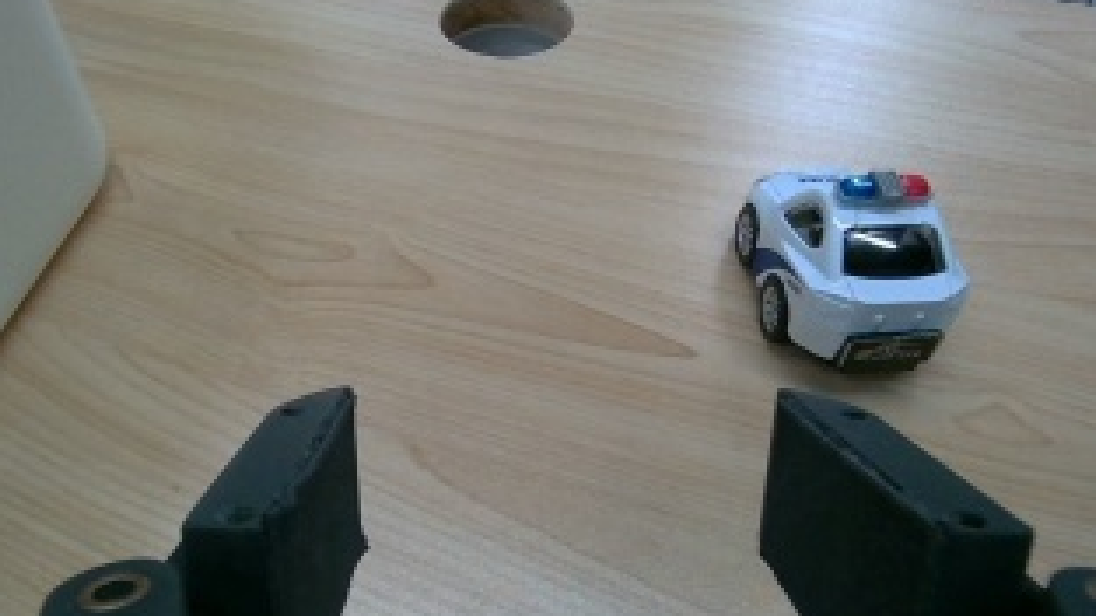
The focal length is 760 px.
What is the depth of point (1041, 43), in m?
0.27
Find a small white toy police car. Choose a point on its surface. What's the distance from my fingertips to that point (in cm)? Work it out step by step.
Where the fingertips would meet: pixel (556, 446), depth ≈ 11.2 cm
Small white toy police car: pixel (845, 253), depth ≈ 17.1 cm
Forward = object depth - fingertip depth = 17.1 - 11.2 = 5.9 cm
Right of the fingertips ≈ 7.0 cm
Down from the fingertips ≈ -4.0 cm
Straight-line distance = √(forward² + right² + down²) = √(5.9² + 7.0² + (-4.0)²) = 10.0 cm
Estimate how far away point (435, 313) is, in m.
0.20
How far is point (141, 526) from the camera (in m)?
0.17
